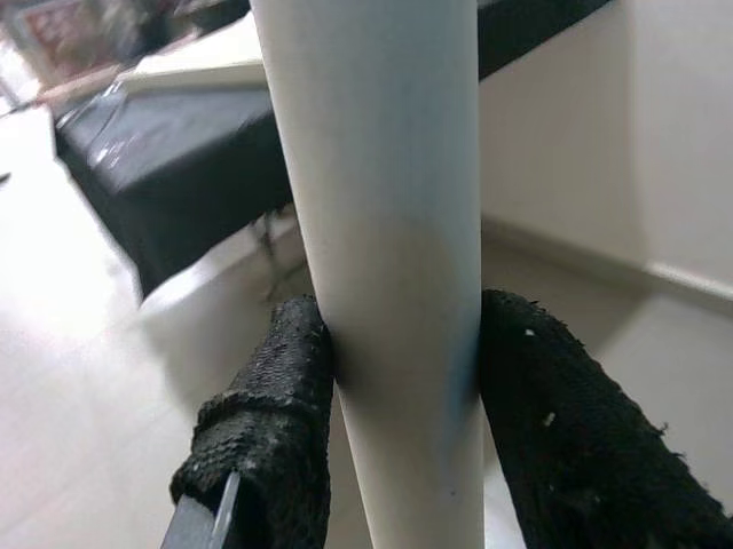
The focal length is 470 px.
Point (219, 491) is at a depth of 54 millimeters.
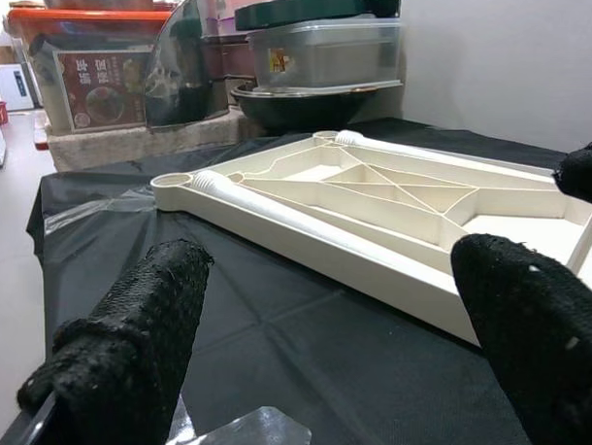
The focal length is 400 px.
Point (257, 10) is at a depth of 839 millimeters.
